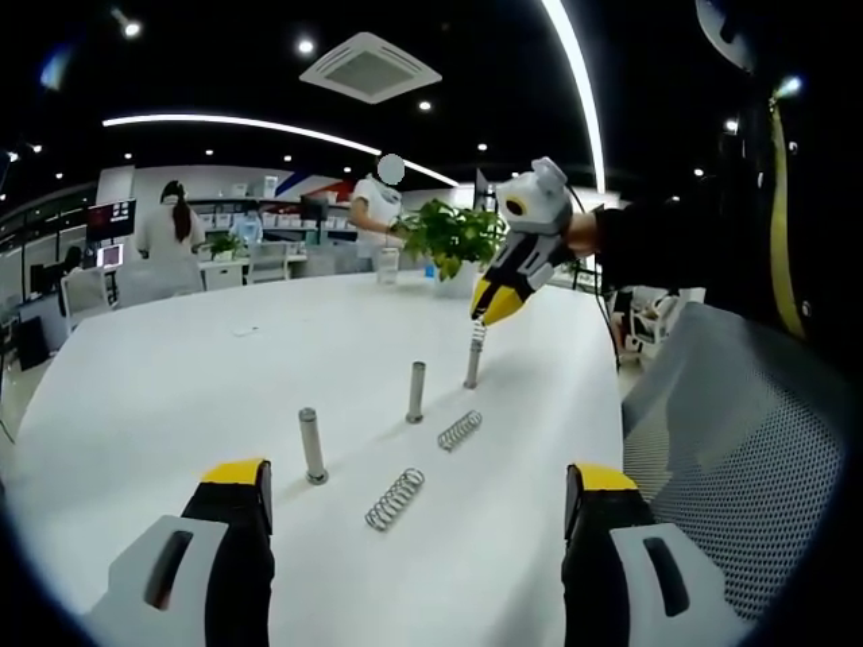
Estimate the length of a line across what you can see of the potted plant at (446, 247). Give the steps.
Physical span ≈ 28.7 cm
Endpoints: (436, 290), (456, 207)
Apparent span = √((456 - 436)² + (290 - 207)²) = 85 px
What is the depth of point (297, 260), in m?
2.918
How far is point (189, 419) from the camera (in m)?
0.201
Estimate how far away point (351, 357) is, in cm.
40.0
